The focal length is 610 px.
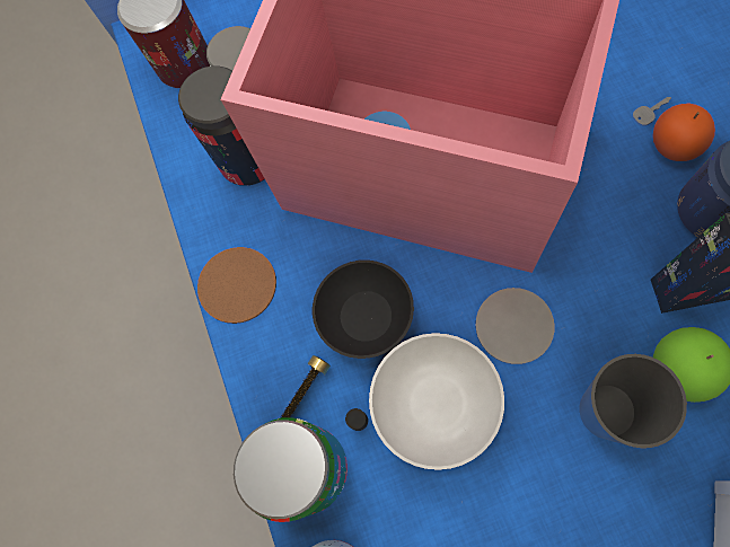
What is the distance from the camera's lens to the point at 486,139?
725 mm

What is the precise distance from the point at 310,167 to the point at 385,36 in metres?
0.191

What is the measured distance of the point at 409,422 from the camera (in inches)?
24.74

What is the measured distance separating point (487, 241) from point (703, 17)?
0.437m

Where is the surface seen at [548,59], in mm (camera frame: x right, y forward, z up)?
(189, 620, 221)

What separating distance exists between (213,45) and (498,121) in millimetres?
337

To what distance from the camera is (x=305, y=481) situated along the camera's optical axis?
0.517m

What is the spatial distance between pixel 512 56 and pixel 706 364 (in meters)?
0.365

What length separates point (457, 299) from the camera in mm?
669

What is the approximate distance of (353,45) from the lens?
0.702 metres

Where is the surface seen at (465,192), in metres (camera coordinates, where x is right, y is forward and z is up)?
(0.090, 0.537, 0.072)

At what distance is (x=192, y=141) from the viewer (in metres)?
0.768

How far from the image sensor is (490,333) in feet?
2.130

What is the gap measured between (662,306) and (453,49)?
357mm

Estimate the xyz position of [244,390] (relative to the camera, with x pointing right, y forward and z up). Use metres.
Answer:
(-0.130, 0.662, -0.127)

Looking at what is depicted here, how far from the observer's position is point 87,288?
161.2cm

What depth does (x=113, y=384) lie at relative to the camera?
1.523 metres

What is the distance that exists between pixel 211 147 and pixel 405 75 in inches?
9.57

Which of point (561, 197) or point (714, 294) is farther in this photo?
point (714, 294)
